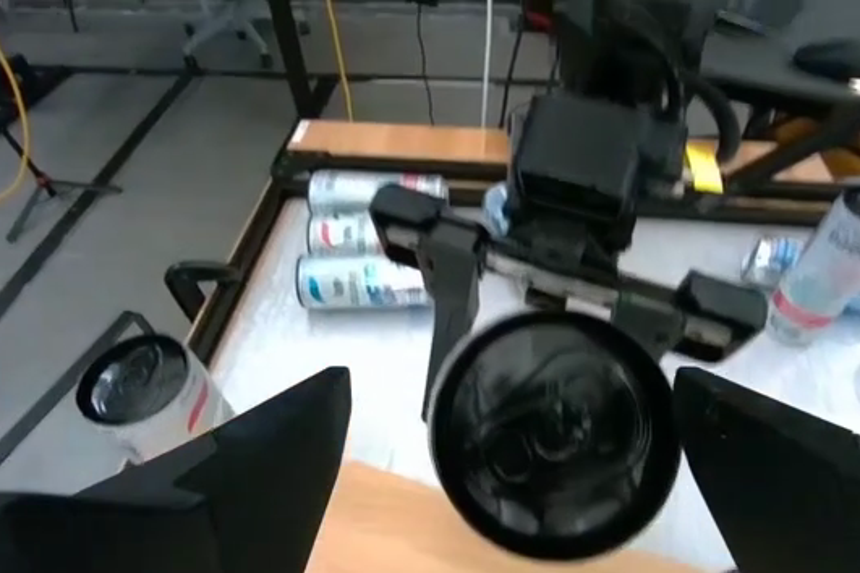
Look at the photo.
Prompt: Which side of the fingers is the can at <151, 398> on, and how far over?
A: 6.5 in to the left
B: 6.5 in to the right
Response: A

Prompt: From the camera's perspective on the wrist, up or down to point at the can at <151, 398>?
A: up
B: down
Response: B

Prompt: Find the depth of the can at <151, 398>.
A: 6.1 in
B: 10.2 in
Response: B

